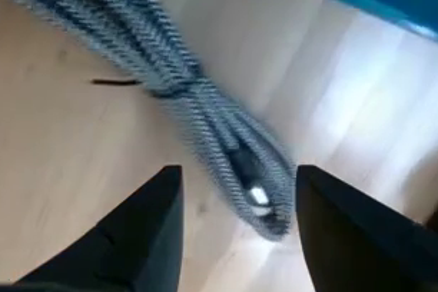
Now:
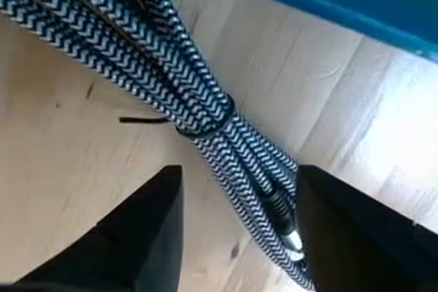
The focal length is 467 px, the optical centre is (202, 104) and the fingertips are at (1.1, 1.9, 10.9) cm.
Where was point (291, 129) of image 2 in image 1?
[255, 88]
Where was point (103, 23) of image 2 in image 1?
out of view
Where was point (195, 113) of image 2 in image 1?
[164, 75]
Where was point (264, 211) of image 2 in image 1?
[232, 171]
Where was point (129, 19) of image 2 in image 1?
out of view
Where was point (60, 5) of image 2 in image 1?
out of view
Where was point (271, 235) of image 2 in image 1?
[238, 194]
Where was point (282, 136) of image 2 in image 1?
[247, 95]
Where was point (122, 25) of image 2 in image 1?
out of view
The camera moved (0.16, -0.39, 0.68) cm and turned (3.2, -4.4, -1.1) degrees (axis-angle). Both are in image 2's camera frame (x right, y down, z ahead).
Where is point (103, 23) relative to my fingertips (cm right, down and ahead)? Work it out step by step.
Match in image 1: out of view, so can't triangulate
Estimated depth ≈ 10.1 cm
Right of the camera = (x − centre x) × depth ÷ focal length = (103 − 202) × 10.1 ÷ 467 = -2.1 cm
Down from the camera = (y − centre y) × depth ÷ focal length = (23 − 104) × 10.1 ÷ 467 = -1.8 cm
Offset = (right, down, depth) − fingertips = (-2.1, -1.8, 10.1) − (1.1, 1.9, 10.9) = (-3.2, -3.7, -0.8) cm
Would the fingertips close on that exact spot? no
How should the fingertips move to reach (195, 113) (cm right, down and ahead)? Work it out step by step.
Match in image 1: (164, 75)
Lens distortion: small, but the shift is too small to rely on once the turn is undone
Estimated depth ≈ 11.8 cm
Right of the camera = (x − centre x) × depth ÷ focal length = (195 − 202) × 11.8 ÷ 467 = -0.2 cm
Down from the camera = (y − centre y) × depth ÷ focal length = (113 − 104) × 11.8 ÷ 467 = 0.2 cm
Offset = (right, down, depth) − fingertips = (-0.2, 0.2, 11.8) − (1.1, 1.9, 10.9) = (-1.3, -1.7, 0.9) cm
Would the fingertips close on that exact spot? maybe
